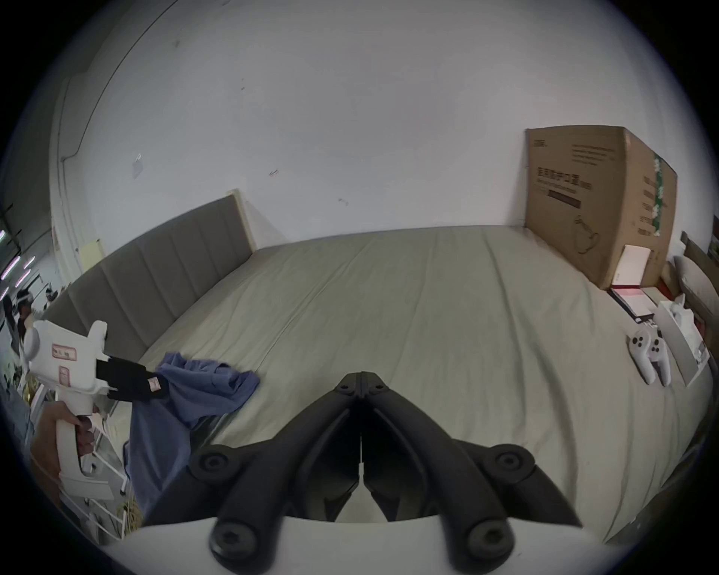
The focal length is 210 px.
Query: How far is point x=257, y=137 away from point x=519, y=390 (mm)? Number only.
Result: 1342
Query: How far is point x=469, y=289 away from point x=512, y=130 (mm)? Number only.
Result: 850
Query: How far is point x=280, y=345 away from point x=253, y=365 (mm)? Number only.
Result: 76
Query: What's the depth to point x=519, y=390 (mm)? Number only.
Result: 246
Query: Distance of point x=257, y=137 from the lens (mm)? Number only.
Result: 829
Query: Please tell me the depth of point x=280, y=345 as seen from the camera. Give it in mm. Number only.
Result: 436
